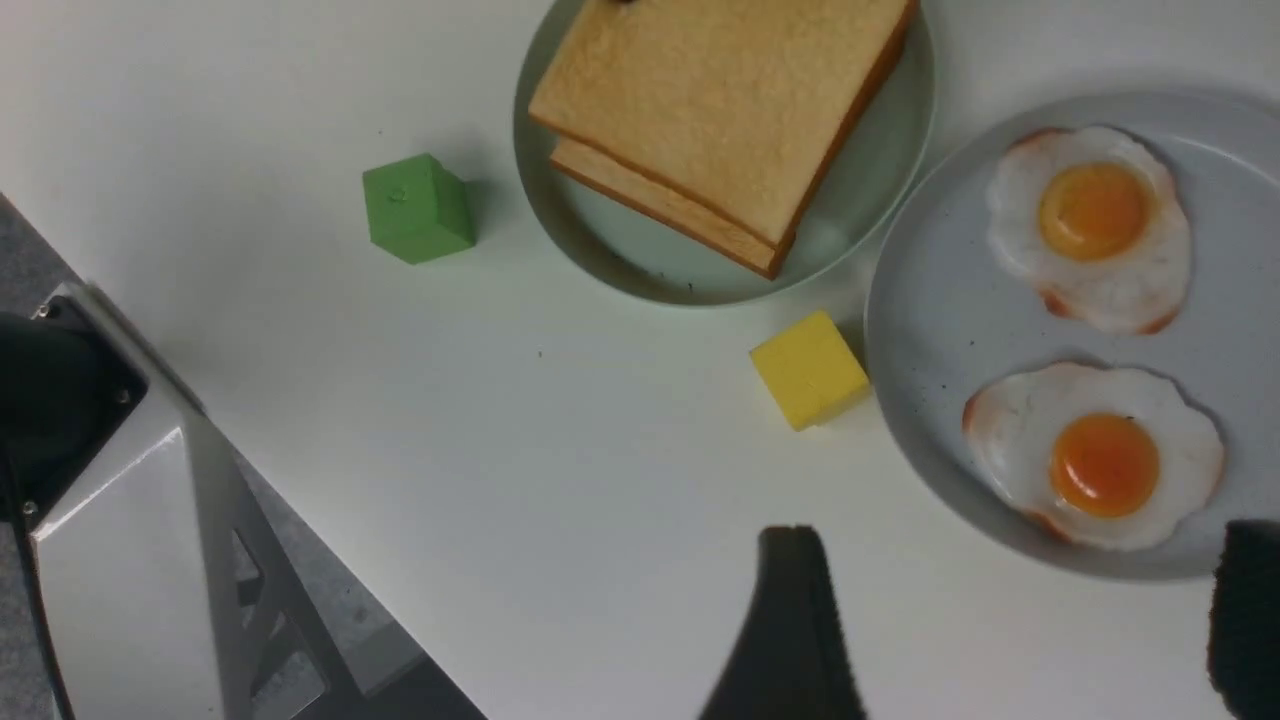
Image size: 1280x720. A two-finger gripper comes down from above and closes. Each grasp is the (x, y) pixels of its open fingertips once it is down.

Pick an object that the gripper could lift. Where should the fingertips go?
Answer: [[364, 228], [495, 188]]

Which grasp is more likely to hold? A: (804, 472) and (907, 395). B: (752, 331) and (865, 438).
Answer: B

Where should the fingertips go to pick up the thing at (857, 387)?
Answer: [[770, 295], [871, 459]]

